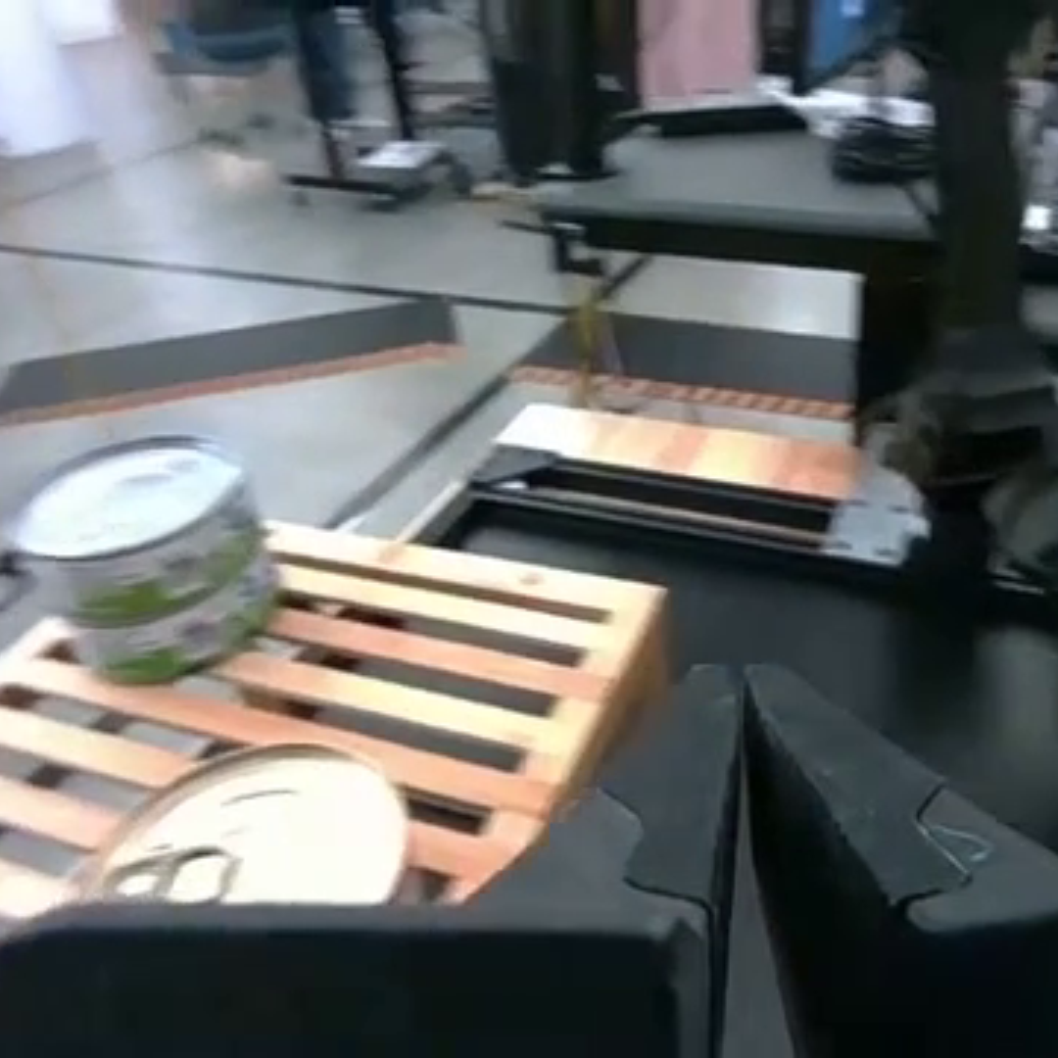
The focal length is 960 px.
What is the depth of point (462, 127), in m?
4.71
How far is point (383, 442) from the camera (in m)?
2.50
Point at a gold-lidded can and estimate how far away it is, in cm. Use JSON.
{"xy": [274, 827], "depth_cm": 25.8}
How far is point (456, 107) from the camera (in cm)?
495.9
